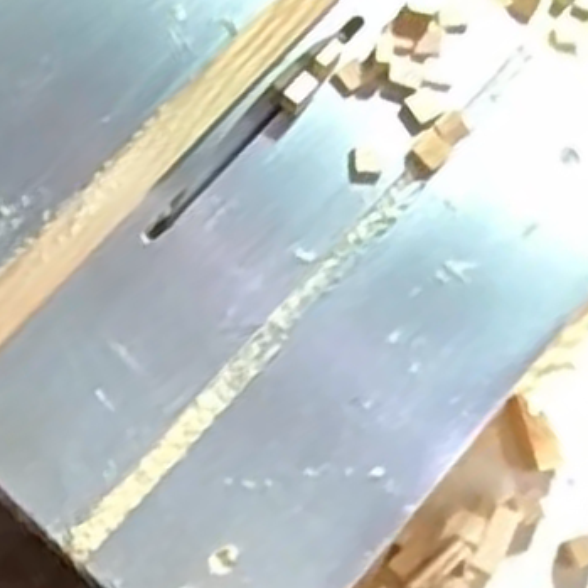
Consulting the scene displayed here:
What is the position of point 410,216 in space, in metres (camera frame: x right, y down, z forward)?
(0.036, -0.025, 0.375)

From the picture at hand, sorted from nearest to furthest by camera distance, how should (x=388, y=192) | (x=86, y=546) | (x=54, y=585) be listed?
(x=86, y=546) → (x=388, y=192) → (x=54, y=585)

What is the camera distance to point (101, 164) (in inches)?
14.42

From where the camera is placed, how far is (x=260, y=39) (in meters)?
0.382

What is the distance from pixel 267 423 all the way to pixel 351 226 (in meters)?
0.069

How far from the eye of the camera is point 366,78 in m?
0.385

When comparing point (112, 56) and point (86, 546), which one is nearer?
point (86, 546)

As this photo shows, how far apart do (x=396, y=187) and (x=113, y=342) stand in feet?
0.337

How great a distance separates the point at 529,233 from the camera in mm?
377

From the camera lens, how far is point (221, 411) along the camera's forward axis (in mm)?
351

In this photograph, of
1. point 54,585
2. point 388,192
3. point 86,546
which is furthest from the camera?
point 54,585

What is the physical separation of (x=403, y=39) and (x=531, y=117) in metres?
0.049

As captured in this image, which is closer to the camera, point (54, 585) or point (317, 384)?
point (317, 384)

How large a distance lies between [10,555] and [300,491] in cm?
41.2

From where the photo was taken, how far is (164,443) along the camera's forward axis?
0.346m

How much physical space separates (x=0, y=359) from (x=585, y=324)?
0.229 m

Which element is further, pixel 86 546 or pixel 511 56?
pixel 511 56

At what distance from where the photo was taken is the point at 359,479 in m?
0.348

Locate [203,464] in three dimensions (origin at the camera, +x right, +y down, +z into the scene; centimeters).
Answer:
(-2.7, 5.0, 34.5)

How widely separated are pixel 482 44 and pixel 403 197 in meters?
0.063

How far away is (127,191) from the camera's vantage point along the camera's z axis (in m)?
0.362

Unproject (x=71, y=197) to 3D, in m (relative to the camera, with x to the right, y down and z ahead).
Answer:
(-0.070, -0.030, 0.363)

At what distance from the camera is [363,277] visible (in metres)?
0.369
